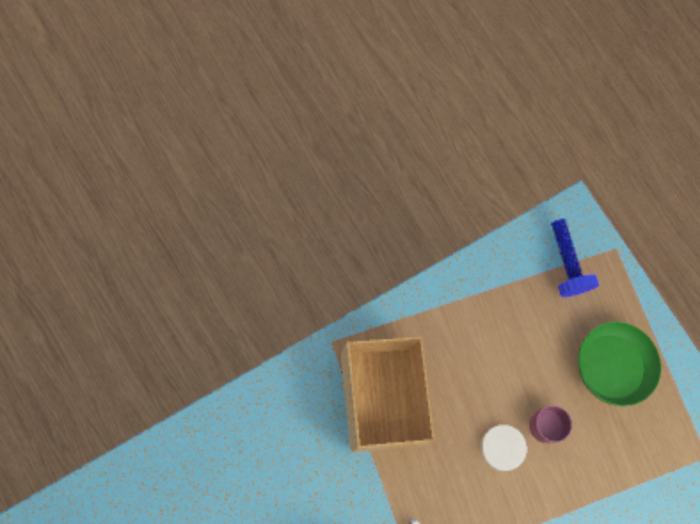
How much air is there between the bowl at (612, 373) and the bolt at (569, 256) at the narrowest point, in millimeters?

47

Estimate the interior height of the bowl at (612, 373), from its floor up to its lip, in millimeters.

21

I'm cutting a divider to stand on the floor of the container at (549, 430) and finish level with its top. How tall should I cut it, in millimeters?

24

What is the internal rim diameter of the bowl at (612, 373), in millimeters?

103

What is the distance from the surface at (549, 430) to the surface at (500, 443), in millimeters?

67

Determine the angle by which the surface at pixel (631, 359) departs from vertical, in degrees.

89

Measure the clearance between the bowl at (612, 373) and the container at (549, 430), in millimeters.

43

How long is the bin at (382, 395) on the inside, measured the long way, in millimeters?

114

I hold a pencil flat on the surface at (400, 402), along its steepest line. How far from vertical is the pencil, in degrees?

90

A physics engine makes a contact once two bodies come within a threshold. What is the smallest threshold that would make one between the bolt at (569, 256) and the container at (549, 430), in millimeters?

141

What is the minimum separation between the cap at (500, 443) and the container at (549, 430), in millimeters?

14

